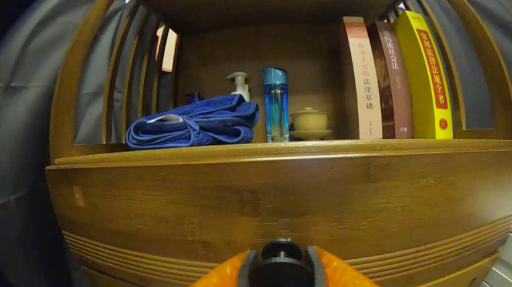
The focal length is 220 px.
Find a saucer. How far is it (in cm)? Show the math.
Location: (311, 134)
Edge pixels: (289, 135), (328, 134)
Span in the image = √((328 − 289)² + (135 − 134)²) = 39 px
True span ≈ 8.2 cm
Depth = focal length × true span ÷ span in the image = 220 × 8.2 ÷ 39 = 46.3 cm
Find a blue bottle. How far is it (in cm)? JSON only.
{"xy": [275, 102], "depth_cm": 45.5}
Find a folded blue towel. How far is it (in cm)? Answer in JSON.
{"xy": [193, 123], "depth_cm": 26.0}
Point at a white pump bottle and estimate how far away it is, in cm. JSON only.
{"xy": [240, 84], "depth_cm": 47.5}
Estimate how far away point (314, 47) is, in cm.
48.9
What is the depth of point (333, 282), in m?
0.102
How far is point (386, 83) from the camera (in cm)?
34.4
